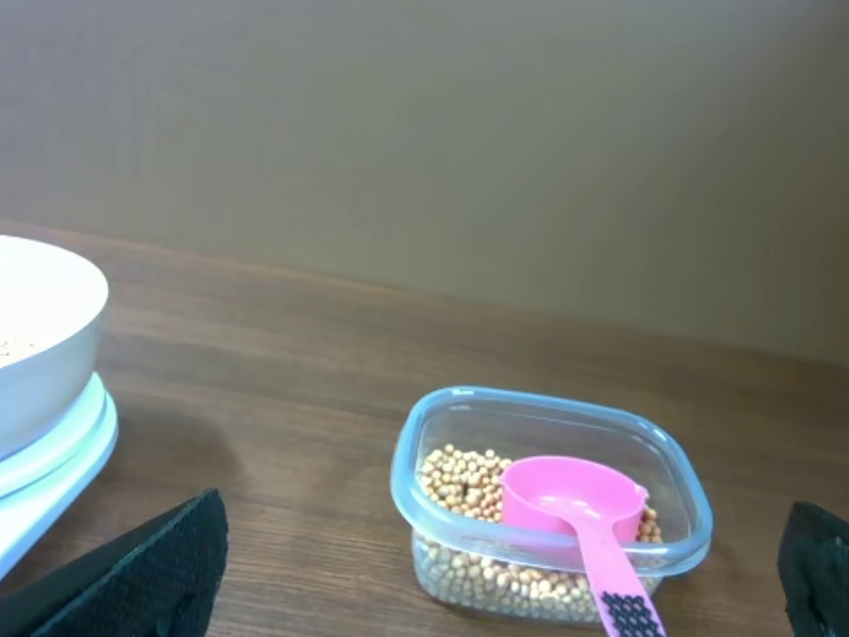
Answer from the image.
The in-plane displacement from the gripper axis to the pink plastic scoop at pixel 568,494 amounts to 3.4 centimeters to the right and 15.5 centimeters down.
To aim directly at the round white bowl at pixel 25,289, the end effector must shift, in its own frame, down.
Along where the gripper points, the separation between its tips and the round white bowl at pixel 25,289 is 23.5 centimeters.
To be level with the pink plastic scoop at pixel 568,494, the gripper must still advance 18.2 centimeters.
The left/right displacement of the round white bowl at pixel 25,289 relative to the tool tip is 28.2 centimeters to the left.
